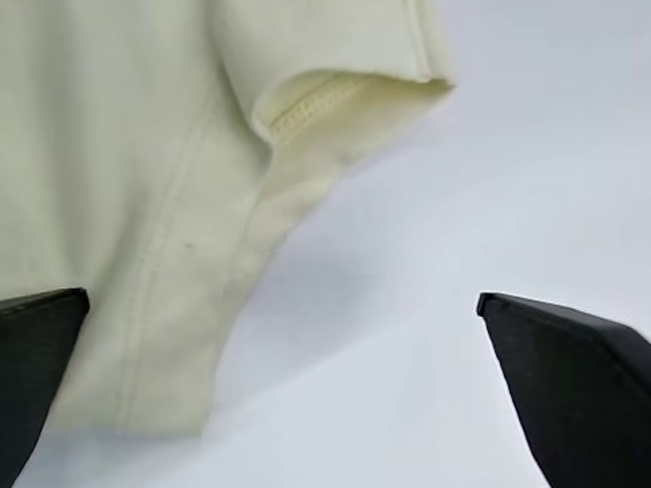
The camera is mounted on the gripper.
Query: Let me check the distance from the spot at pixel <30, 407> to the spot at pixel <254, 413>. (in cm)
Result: 5.8 centimeters.
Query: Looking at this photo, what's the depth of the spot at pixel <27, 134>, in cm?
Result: 9.5 centimeters.
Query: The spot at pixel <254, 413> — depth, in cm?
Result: 11.3 centimeters.
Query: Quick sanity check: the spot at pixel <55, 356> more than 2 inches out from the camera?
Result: Yes.
